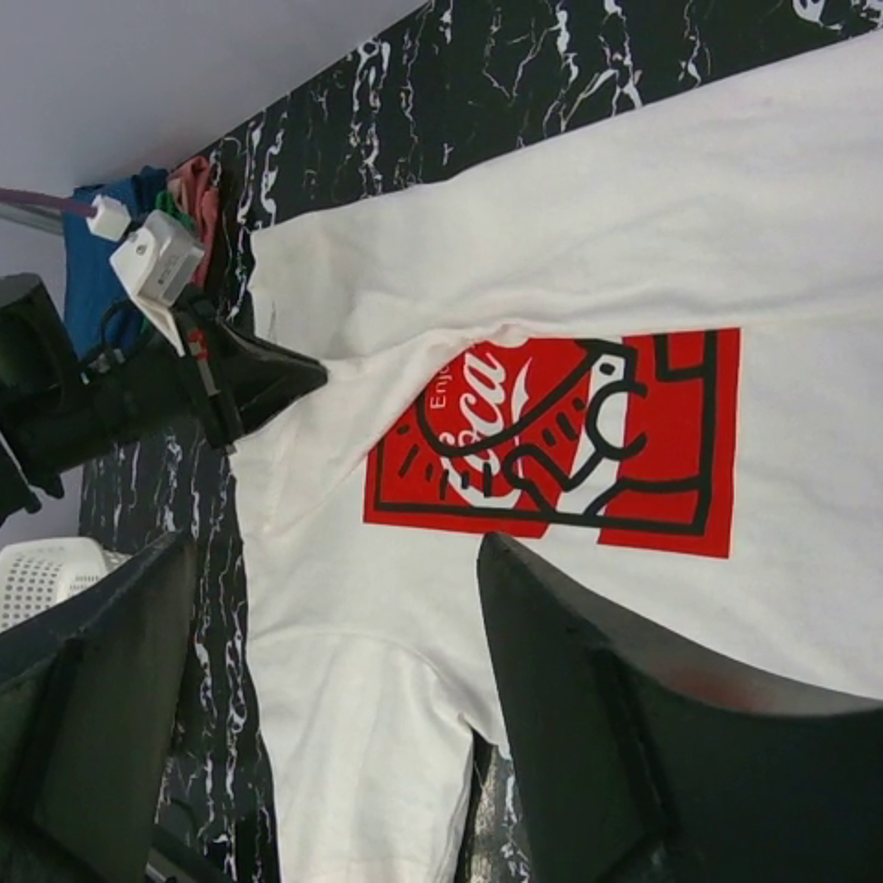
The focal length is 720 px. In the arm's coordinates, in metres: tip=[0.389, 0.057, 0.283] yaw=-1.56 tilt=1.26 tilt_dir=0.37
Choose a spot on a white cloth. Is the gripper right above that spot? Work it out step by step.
White cloth: pixel (751, 203)
Where the gripper would land: (774, 579)
Gap right in the image: about 0.017 m, after correcting for the viewing angle (in raw pixels, the point is left of the landing spot)
Gap up in the image: about 0.181 m
Image right, in the arm's axes = (cos(yaw), sin(yaw)) = (cos(-1.56), sin(-1.56)) = (0.011, -1.000)
Image up, in the arm's axes = (-sin(yaw), cos(yaw)) = (1.000, 0.011)
Move = gap right * image right + gap up * image up = 0.017 * (0.011, -1.000) + 0.181 * (1.000, 0.011) = (0.181, -0.015) m
Target = tip + move = (0.389, 0.057) + (0.181, -0.015) = (0.570, 0.042) m
Distance to move = sqrt(0.181^2 + (-0.015)^2) = 0.182 m
Lined up (within 0.02 m)? 0.182 >= 0.02, so no
